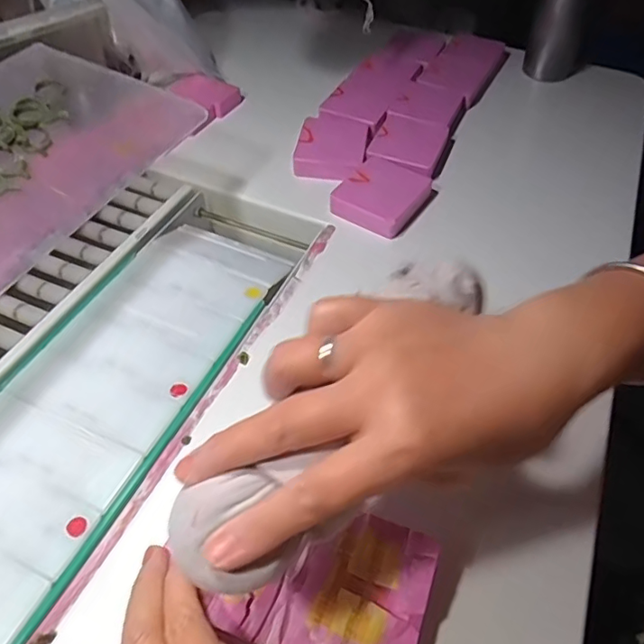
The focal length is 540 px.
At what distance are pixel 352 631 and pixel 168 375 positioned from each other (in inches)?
7.82

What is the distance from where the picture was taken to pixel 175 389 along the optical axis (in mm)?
373

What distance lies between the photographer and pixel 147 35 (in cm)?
54.6

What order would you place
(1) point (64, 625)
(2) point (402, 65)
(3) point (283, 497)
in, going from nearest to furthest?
1. (3) point (283, 497)
2. (1) point (64, 625)
3. (2) point (402, 65)

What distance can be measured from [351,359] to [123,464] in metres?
0.197

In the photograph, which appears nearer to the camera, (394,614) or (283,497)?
(283,497)

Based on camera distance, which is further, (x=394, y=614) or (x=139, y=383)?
(x=139, y=383)

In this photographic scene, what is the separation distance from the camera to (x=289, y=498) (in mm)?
204

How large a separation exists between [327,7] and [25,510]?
29.43 inches

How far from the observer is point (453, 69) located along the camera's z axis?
24.94 inches

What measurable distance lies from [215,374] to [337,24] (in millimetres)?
586

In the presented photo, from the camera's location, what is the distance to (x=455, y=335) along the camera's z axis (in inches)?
8.75

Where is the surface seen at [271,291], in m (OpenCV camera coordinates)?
(-0.039, -0.025, 0.433)

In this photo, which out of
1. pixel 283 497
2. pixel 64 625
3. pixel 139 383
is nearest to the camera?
pixel 283 497

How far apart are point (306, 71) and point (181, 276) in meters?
0.415

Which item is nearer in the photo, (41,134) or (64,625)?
(64,625)

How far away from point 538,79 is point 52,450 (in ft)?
2.220

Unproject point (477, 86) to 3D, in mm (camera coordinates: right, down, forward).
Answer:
(187, -283, 618)

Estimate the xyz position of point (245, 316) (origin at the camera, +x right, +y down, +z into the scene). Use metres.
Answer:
(-0.056, -0.005, 0.414)

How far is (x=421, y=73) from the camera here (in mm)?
637

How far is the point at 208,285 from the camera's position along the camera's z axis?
43.1 cm

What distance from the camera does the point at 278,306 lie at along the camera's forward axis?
1.412ft

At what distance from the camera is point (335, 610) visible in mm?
283
